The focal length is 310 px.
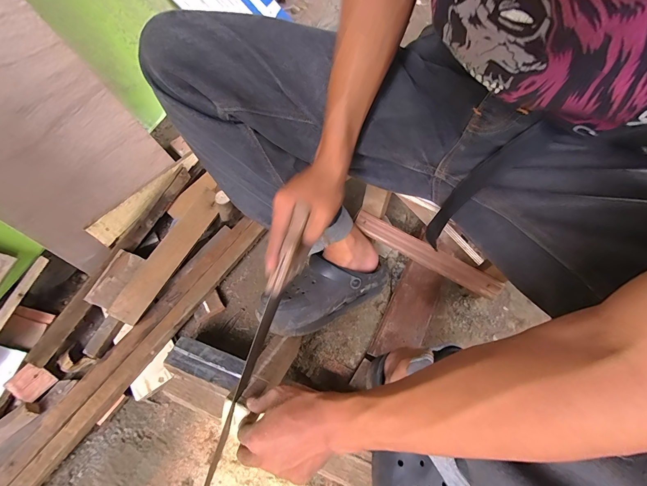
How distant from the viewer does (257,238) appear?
0.71 meters

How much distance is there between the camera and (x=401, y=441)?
0.796 ft

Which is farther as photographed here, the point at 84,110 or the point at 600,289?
the point at 84,110

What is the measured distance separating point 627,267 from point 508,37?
189 mm

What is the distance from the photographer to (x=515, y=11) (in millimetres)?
206

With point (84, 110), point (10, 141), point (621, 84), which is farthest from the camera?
point (84, 110)

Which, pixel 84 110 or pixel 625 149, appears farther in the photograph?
pixel 84 110

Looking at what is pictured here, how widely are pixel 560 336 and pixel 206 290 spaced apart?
1.956 feet

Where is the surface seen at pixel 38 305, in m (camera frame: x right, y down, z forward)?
(-0.605, 0.132, 0.655)

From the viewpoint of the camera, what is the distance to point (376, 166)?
44.7 cm

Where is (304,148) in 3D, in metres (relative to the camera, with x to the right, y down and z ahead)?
(-0.027, -0.135, 0.442)

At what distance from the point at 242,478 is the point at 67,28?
3.015 feet

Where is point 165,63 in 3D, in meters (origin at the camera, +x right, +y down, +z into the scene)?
(-0.177, -0.201, 0.345)

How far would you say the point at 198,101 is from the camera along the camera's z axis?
0.38 metres

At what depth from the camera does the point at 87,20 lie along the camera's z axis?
26.45 inches

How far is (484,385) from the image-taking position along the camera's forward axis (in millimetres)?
197

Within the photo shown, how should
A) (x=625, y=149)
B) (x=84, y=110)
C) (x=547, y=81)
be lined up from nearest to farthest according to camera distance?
(x=547, y=81)
(x=625, y=149)
(x=84, y=110)

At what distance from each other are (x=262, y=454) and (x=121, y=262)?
499 millimetres

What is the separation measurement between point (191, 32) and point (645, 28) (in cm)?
38.8

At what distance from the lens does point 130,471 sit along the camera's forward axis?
1.741 feet

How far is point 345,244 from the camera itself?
1.813 ft

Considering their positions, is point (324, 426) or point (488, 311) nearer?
point (324, 426)

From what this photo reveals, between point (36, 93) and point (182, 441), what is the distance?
2.262 feet
